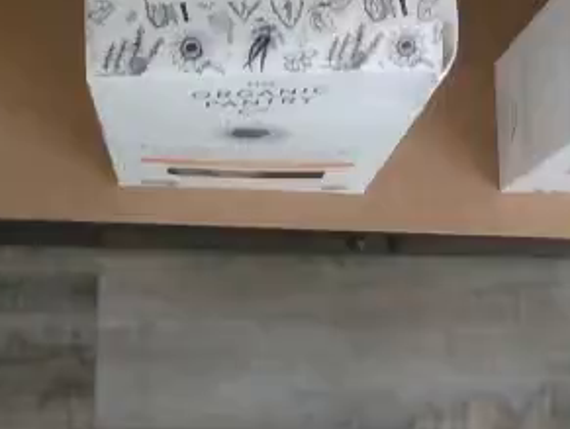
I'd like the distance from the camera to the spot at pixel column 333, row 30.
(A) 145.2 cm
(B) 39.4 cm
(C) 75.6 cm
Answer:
B
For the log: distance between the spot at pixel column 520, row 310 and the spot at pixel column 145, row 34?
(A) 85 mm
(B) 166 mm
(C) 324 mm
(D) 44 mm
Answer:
C
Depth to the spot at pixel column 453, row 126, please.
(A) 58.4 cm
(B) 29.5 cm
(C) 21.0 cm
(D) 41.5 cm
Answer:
A
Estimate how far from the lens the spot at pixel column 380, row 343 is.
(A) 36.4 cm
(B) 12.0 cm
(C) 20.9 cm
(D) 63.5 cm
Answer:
D
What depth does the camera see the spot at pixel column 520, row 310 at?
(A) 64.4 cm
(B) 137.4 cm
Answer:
A
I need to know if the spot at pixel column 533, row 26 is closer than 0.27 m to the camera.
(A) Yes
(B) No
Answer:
B
